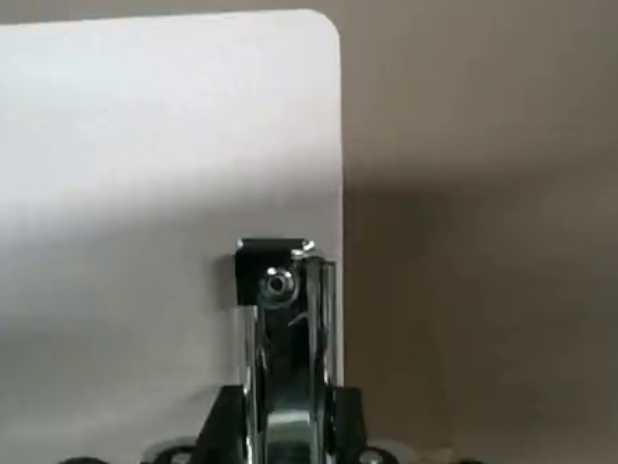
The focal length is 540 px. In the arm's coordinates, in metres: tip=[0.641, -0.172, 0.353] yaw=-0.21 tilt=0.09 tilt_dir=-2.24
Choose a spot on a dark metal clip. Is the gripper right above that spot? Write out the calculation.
Dark metal clip: pixel (280, 381)
Where the gripper would land: (292, 415)
Error right in the image ≈ -0.003 m
Error up in the image ≈ 0.014 m
Image right, in the arm's axes = (cos(yaw), sin(yaw)) = (cos(-0.21), sin(-0.21)) = (0.978, -0.208)
Image up, in the arm's axes = (-sin(yaw), cos(yaw)) = (0.208, 0.978)
Move = error right × image right + error up × image up = -0.003 × (0.978, -0.208) + 0.014 × (0.208, 0.978) = (0.000, 0.014) m
New position = tip + move = (0.641, -0.172) + (0.000, 0.014) = (0.641, -0.158) m
Length of the move = √(0.000² + 0.014²) = 0.014 m
Lined up (within 0.02 m)? 0.014 < 0.02, so yes
